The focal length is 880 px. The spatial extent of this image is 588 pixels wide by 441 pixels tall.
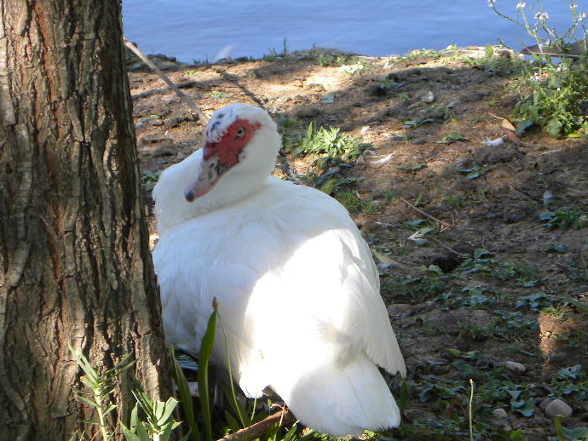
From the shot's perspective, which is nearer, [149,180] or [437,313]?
[437,313]

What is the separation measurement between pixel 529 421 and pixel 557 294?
845 mm

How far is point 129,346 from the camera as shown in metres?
2.12

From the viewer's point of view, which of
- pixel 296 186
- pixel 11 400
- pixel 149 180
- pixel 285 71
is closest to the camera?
pixel 11 400

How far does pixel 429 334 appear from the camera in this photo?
3.28 meters

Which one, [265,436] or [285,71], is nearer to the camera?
[265,436]

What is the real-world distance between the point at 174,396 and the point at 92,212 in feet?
1.98

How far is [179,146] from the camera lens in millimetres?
5052

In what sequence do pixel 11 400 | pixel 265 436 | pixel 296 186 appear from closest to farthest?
pixel 11 400 < pixel 265 436 < pixel 296 186

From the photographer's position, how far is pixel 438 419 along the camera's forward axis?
9.05ft

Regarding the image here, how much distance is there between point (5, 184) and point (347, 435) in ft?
3.61

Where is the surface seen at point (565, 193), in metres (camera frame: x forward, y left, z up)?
(4.29, -1.29, 0.13)

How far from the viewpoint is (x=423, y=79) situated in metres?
5.77

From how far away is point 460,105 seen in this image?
209 inches

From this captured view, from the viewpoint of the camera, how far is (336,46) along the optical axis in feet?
26.0

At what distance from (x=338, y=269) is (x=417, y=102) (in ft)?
9.77

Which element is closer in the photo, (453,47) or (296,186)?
(296,186)

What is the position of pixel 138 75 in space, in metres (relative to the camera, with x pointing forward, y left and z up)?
(6.18, 1.10, 1.02)

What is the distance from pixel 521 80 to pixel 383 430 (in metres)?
3.29

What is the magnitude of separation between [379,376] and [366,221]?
5.83 ft

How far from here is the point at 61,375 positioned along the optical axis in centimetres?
203

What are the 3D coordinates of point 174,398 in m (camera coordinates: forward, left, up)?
(2.15, 0.30, -0.44)

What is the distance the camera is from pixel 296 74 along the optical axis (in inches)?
243
